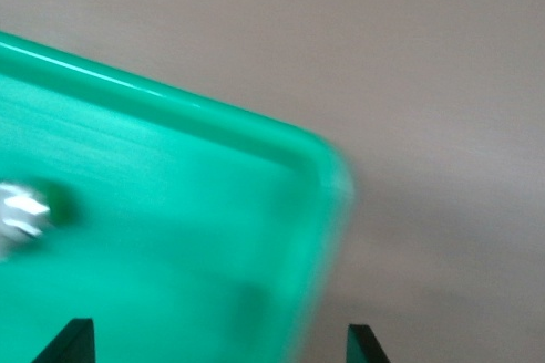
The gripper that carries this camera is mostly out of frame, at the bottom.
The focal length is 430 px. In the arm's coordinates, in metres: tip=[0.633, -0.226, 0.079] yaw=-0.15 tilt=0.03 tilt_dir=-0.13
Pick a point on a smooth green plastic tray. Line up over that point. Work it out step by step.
Smooth green plastic tray: at (196, 250)
Spot straight below the gripper: (226, 282)
Error right in the image ≈ -0.016 m
Error up in the image ≈ 0.019 m
Image right, in the arm's axes = (cos(yaw), sin(yaw)) = (cos(-0.15), sin(-0.15)) = (0.989, -0.149)
Image up, in the arm's axes = (-sin(yaw), cos(yaw)) = (0.149, 0.989)
Move = error right · image right + error up · image up = -0.016 · (0.989, -0.149) + 0.019 · (0.149, 0.989) = (-0.013, 0.021) m
Target = tip + move = (0.633, -0.226) + (-0.013, 0.021) = (0.620, -0.205) m
Length of the move = √((-0.013)² + 0.021²) = 0.025 m
Already lined up (within 0.02 m)? 0.025 ≥ 0.02, so no
